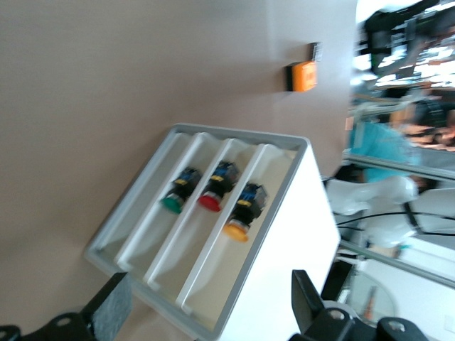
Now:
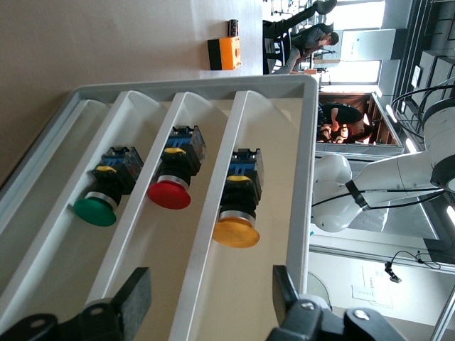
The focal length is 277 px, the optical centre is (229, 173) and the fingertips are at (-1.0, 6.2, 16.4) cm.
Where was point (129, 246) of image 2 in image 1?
[183, 229]
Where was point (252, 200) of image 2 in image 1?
[250, 216]
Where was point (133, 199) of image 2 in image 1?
[188, 203]
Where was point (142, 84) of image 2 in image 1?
[209, 128]
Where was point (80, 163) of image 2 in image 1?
[168, 176]
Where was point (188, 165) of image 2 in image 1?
[222, 187]
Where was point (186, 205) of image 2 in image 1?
[218, 210]
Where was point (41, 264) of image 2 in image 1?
[143, 230]
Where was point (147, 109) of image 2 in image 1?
[211, 143]
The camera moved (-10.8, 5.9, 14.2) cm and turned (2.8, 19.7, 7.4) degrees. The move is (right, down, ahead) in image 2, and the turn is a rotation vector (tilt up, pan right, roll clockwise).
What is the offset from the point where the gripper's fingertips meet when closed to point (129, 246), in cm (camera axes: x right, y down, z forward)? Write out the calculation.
Same point in image 1: (183, 229)
Lens distortion: small
With the camera's turn undone = (183, 229) rotated by (-2.8, -19.7, -7.4) degrees = (84, 264)
Disparity in x = 84 - 129 = -45 px
Pixels from centre = 84 - 229 = -145 px
Depth = (focal length · move right - pixels from centre · move ahead) / disparity = (277 · (-10.8) - (-145) · 14.2) / (-45) = (-2991.6 - (-2059)) / (-45) = -932.6 / (-45) = 20.7 cm
Right of the camera = (x - centre x) · depth / focal length = (129 - 229) · 20.7 / 277 = -7.5 cm
Down from the camera = (y - centre y) · depth / focal length = (246 - 173) · 20.7 / 277 = 5.5 cm
Offset = (right, down, depth) - fingertips = (-7.5, 5.5, 20.7) - (-1.0, 6.2, 16.4) = (-6.5, -0.7, 4.3) cm
Between the fingers? no
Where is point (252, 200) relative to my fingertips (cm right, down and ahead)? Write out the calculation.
Same point in image 1: (250, 216)
Lens distortion: small
With the camera's turn undone = (250, 216) rotated by (-2.8, -19.7, -7.4) degrees = (160, 235)
Disparity in x = 160 - 252 = -92 px
Pixels from centre = 160 - 229 = -69 px
Depth = (focal length · move right - pixels from centre · move ahead) / disparity = (277 · (-10.8) - (-69) · 14.2) / (-92) = (-2991.6 - (-979.8)) / (-92) = -2011.8 / (-92) = 21.9 cm
Right of the camera = (x - centre x) · depth / focal length = (252 - 229) · 21.9 / 277 = 1.8 cm
Down from the camera = (y - centre y) · depth / focal length = (200 - 173) · 21.9 / 277 = 2.1 cm
Offset = (right, down, depth) - fingertips = (1.8, 2.1, 21.9) - (-1.0, 6.2, 16.4) = (2.8, -4.1, 5.5) cm
Between the fingers? no
